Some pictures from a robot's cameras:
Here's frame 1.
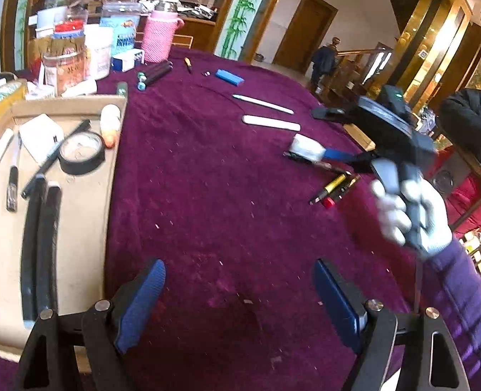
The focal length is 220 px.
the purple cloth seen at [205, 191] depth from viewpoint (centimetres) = 23.6
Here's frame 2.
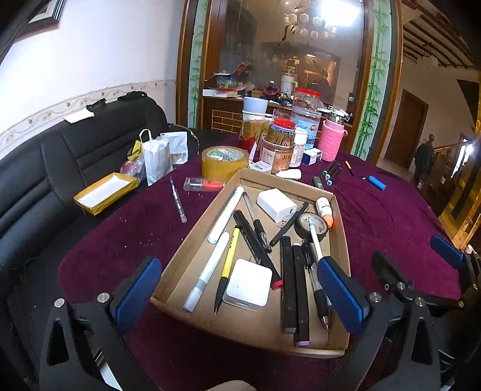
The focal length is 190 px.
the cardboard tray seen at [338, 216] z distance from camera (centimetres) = 29.1
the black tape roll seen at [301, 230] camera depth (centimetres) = 28.2
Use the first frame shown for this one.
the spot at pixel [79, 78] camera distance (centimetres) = 26.7
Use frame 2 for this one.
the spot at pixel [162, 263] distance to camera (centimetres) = 22.5
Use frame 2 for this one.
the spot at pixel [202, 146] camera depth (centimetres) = 120.9
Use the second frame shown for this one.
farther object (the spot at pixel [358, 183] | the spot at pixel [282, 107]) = spot at pixel [282, 107]
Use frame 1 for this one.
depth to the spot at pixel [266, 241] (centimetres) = 21.9
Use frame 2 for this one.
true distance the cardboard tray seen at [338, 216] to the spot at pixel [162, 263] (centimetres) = 29.1
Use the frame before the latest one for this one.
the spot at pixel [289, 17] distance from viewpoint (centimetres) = 340.9
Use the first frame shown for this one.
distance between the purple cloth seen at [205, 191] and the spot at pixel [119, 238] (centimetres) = 10.4
